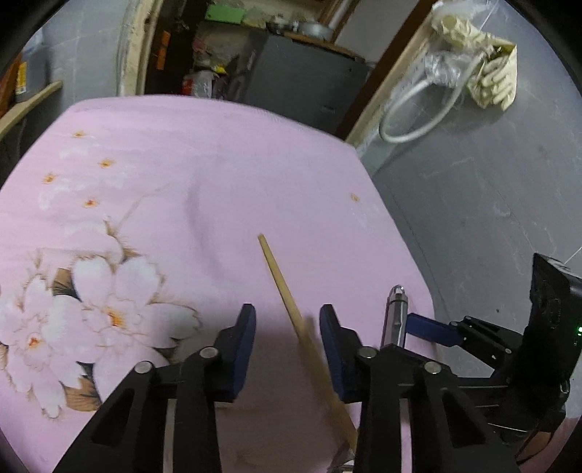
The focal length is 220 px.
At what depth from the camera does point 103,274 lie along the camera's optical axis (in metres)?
0.105

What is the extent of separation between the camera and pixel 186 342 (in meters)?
0.110

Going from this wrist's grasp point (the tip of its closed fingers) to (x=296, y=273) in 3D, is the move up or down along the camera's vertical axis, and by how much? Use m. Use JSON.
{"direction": "up", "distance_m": 0.021}

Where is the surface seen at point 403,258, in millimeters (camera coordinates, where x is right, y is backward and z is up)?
(130, -227, -5)

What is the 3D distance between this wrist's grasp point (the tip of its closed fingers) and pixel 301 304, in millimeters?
22

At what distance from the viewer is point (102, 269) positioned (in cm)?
10.6

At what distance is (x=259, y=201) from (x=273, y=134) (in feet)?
0.403

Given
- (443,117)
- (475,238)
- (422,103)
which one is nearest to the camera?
(475,238)

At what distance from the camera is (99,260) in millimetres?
108

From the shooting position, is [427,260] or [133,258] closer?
[133,258]

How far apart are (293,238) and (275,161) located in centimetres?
9.9

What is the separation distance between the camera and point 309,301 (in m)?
0.154

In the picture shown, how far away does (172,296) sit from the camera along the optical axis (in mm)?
120

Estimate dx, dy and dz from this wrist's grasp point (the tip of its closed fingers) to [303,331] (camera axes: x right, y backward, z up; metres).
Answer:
(0.011, -0.010, -0.016)

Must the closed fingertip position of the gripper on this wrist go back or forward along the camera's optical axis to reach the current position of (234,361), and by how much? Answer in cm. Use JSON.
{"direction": "back", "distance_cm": 5.6}

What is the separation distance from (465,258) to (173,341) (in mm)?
608

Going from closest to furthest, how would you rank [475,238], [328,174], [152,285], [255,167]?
[152,285], [255,167], [328,174], [475,238]

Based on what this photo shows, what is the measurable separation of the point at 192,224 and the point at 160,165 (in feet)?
0.237

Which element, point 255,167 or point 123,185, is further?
point 255,167

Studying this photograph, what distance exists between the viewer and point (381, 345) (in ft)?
0.507

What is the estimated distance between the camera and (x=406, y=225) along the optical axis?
2.041 ft

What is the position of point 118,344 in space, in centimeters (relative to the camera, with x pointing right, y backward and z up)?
(-9.5, -9.1, -5.1)

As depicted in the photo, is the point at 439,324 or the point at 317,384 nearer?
the point at 317,384

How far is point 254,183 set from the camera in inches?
7.66

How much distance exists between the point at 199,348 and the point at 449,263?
1.975 feet

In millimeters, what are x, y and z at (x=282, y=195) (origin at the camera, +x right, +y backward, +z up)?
(-5, -201, 54)

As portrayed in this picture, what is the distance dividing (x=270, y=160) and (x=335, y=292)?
15.0 cm
